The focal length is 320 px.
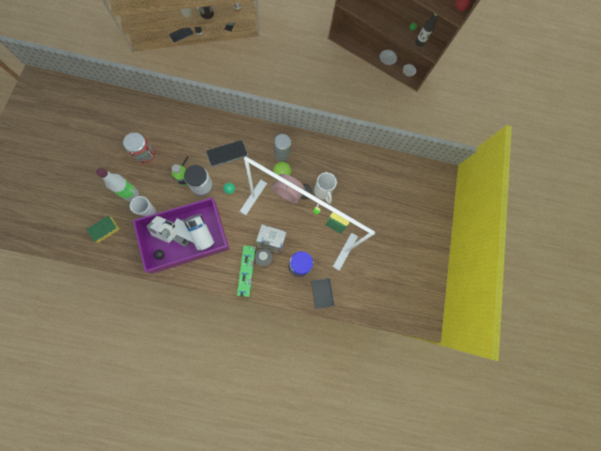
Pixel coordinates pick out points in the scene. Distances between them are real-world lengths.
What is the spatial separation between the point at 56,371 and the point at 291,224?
1559 mm

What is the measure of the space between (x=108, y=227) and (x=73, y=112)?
54.1cm

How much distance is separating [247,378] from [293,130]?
4.449 feet

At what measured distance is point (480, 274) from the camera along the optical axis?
3.607ft

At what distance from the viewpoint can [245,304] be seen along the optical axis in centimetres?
188.8

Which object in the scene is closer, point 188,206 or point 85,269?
point 188,206

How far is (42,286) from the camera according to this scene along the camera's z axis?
1821 mm

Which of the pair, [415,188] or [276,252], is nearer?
[276,252]

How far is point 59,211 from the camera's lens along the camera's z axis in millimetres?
1244

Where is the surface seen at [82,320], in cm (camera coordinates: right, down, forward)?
(-121.9, 53.2, 179.7)

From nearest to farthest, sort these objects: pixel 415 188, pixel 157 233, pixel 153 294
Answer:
pixel 157 233 < pixel 415 188 < pixel 153 294

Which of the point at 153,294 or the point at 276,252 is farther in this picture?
the point at 153,294

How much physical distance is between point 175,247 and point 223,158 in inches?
16.15

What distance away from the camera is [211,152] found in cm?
134.0

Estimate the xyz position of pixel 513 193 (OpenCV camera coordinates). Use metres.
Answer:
(1.450, -0.221, 2.194)

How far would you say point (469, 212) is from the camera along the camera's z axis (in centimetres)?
125.6

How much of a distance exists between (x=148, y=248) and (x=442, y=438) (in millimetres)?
1865

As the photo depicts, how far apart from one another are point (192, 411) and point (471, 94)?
9.031 ft

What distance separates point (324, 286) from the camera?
1.259 m

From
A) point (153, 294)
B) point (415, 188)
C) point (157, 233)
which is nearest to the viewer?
point (157, 233)

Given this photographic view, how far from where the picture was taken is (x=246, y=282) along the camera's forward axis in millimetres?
1205

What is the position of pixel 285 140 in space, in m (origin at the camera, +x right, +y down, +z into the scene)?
(-0.060, -0.331, 1.255)

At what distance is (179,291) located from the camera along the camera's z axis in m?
1.874
